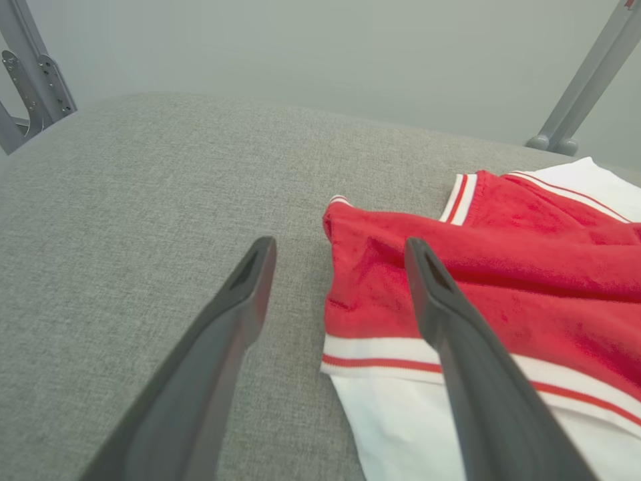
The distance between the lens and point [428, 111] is 559 millimetres.
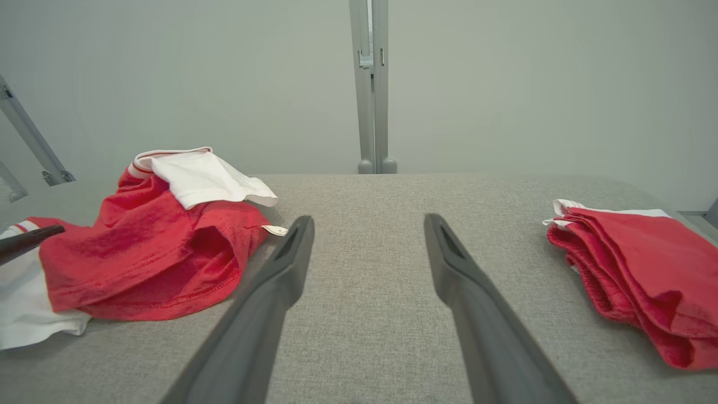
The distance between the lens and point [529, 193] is 361 millimetres.
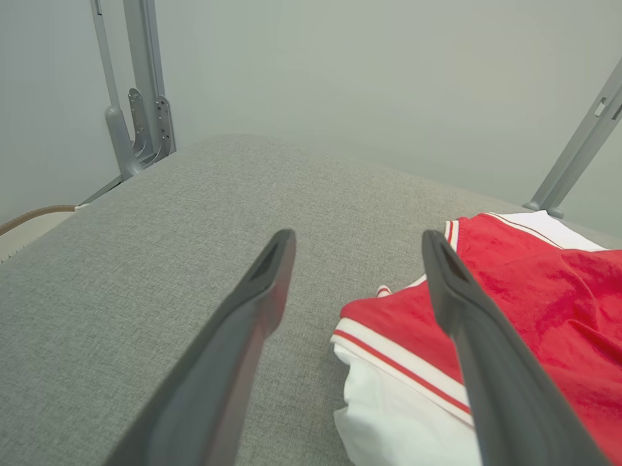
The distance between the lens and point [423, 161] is 685 millimetres.
